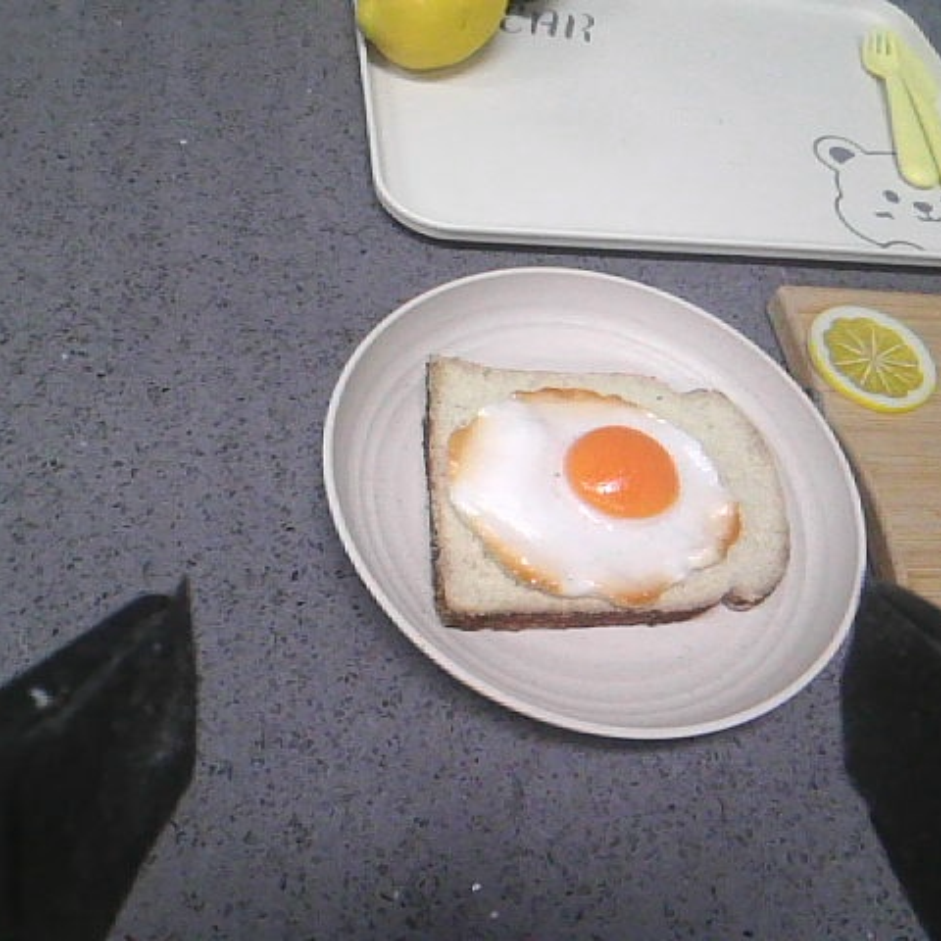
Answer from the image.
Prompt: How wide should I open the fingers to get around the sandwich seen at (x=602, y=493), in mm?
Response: Probably around 135 millimetres.

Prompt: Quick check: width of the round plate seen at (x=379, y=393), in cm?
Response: roughly 19.8 centimetres

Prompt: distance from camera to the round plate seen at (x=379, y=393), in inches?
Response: Somewhere near 14.1 inches.

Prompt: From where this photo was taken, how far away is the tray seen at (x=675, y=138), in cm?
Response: Around 52.4 centimetres.

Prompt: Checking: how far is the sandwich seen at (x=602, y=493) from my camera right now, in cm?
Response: The depth is 33.6 centimetres.

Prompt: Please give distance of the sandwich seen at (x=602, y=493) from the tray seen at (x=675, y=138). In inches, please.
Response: Around 10.5 inches.

